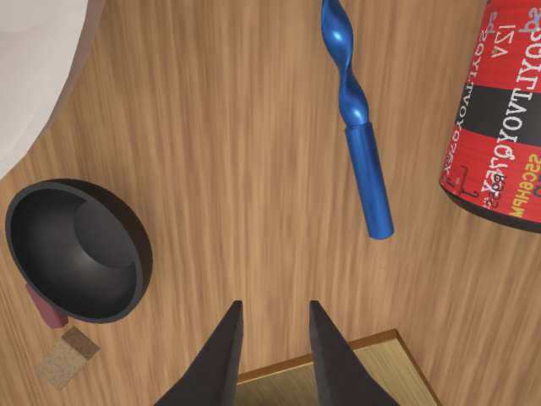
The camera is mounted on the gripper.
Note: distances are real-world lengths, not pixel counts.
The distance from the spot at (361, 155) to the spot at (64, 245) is 18.8 centimetres.
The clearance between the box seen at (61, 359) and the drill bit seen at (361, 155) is 21.5 centimetres.
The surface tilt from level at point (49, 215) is 49 degrees.
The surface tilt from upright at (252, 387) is 90 degrees.
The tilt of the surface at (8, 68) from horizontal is 43 degrees.
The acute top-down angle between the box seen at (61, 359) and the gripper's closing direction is 48 degrees.
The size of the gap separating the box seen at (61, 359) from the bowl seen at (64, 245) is 5.0 centimetres.
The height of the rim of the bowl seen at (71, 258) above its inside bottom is 2.8 centimetres.
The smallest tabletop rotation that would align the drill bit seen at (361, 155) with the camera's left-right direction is 73 degrees.
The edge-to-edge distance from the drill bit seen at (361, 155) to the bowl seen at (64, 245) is 11.1 centimetres.
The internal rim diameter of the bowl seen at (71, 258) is 7.9 centimetres.
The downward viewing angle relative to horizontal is 64 degrees.
